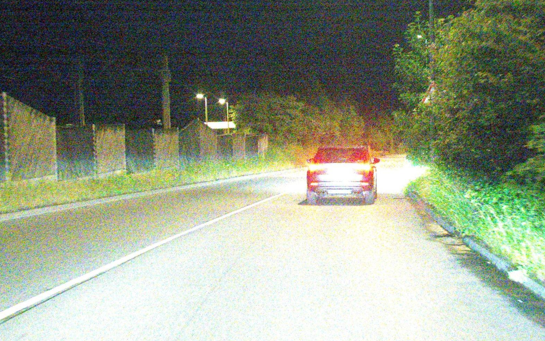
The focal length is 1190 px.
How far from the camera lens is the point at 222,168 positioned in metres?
50.7

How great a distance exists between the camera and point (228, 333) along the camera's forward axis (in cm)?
969

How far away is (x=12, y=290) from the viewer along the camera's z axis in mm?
12540

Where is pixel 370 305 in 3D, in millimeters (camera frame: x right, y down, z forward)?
(936, 1288, 11468)

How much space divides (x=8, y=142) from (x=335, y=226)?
906cm

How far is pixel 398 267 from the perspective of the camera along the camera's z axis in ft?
50.0

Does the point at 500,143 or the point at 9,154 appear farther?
the point at 9,154

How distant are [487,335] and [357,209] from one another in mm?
19100

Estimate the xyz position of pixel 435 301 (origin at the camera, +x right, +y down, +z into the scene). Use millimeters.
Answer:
(1616, 1291, 11797)

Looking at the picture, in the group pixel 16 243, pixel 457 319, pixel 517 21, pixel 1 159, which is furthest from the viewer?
pixel 1 159

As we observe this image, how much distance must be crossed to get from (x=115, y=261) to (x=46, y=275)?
1733mm

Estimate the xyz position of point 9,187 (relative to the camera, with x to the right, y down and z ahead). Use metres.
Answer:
(-5.83, 0.36, 26.54)

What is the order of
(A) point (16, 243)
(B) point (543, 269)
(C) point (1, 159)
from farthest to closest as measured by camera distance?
(C) point (1, 159)
(A) point (16, 243)
(B) point (543, 269)

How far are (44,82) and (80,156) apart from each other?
141 ft

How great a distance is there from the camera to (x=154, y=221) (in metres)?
24.3

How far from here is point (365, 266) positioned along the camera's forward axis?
1526 cm

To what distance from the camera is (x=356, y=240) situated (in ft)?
63.8

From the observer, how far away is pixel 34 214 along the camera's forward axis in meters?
26.1

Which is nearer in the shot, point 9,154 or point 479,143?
point 479,143

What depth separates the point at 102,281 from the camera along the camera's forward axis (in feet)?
43.9

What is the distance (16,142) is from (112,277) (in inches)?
603

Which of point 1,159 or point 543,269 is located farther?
point 1,159

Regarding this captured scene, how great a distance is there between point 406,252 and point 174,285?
5322 mm
